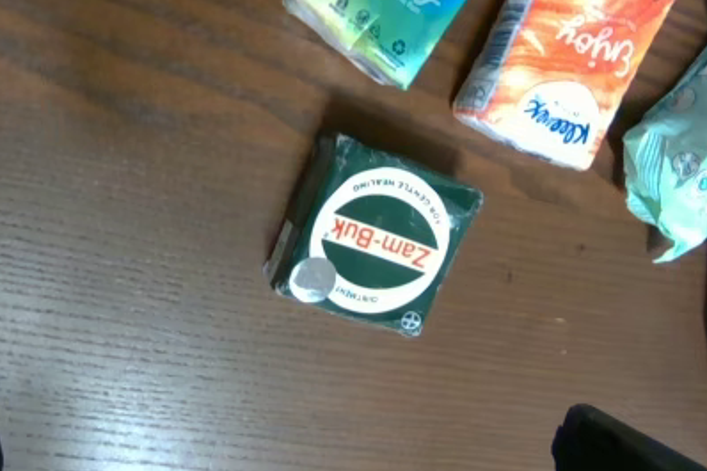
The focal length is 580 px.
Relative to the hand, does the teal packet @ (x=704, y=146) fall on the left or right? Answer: Right for the teal packet @ (x=704, y=146).
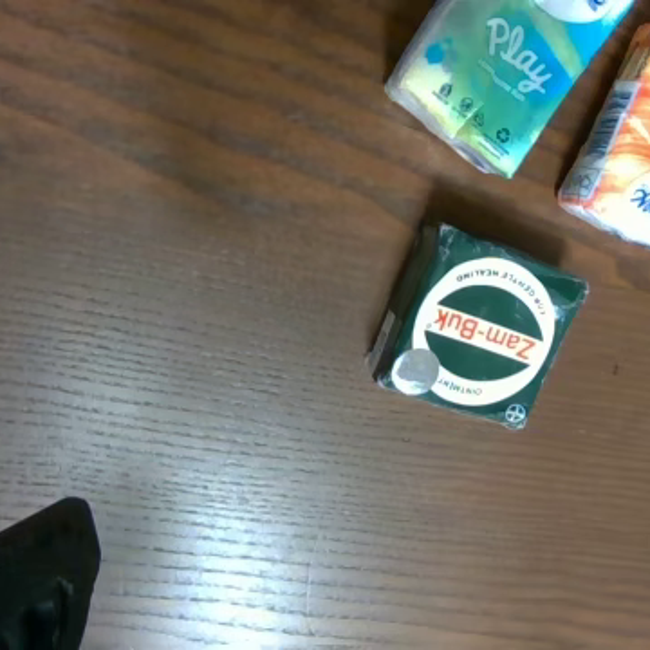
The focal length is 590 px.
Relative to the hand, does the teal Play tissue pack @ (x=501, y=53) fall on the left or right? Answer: Right for the teal Play tissue pack @ (x=501, y=53).
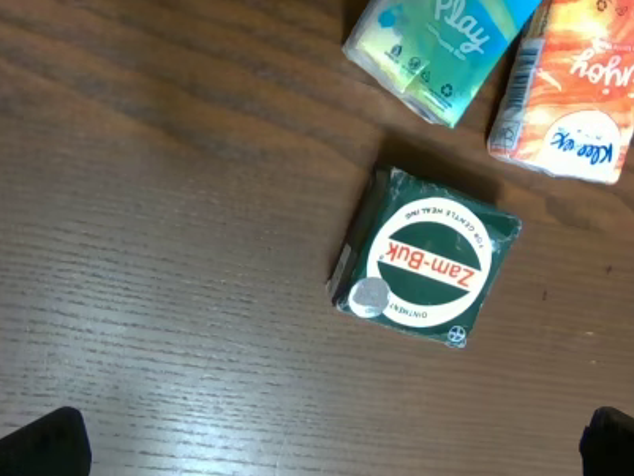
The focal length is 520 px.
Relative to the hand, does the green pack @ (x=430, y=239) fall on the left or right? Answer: Right for the green pack @ (x=430, y=239).
